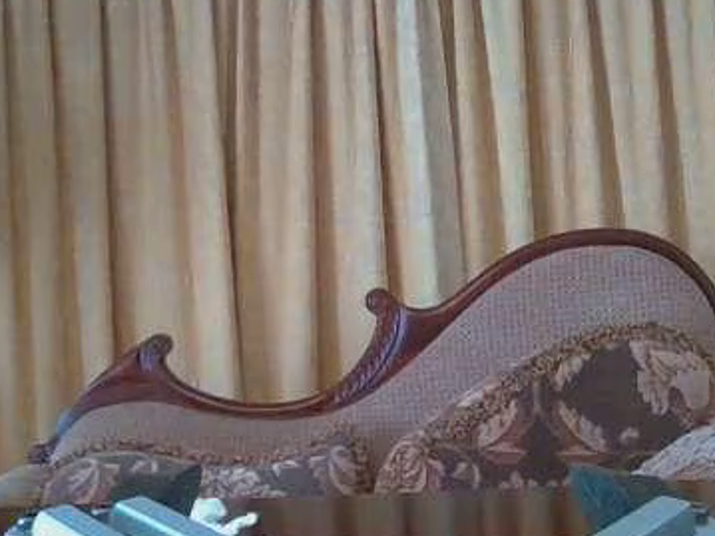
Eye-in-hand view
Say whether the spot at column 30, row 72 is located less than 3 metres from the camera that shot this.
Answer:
yes
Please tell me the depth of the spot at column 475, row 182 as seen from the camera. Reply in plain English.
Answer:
It's about 2.4 metres away.
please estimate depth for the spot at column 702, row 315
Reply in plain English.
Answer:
I'd say 1.8 metres.
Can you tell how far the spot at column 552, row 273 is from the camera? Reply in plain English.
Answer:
That's 1.8 metres.
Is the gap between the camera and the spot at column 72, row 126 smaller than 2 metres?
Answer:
no
